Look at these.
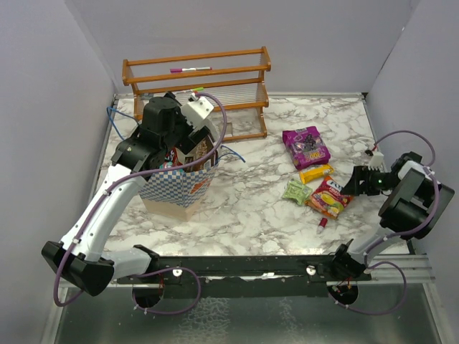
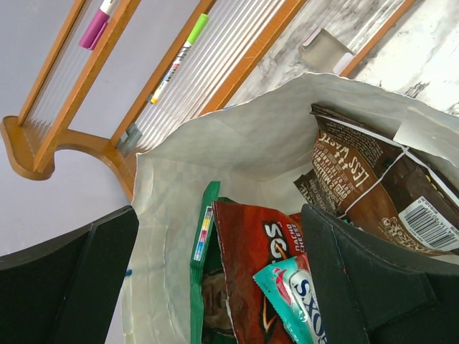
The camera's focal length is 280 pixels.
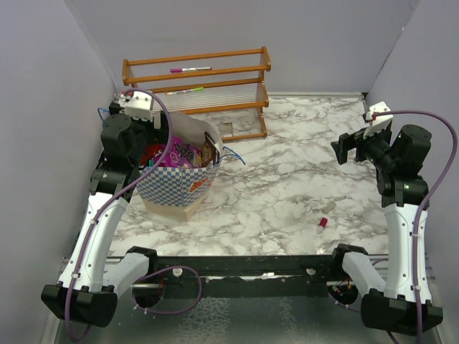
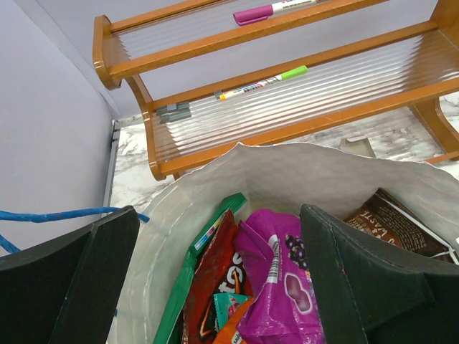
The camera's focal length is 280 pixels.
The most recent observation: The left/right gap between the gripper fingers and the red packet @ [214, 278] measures 13 millimetres to the left.
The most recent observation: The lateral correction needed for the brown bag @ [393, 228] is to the right.
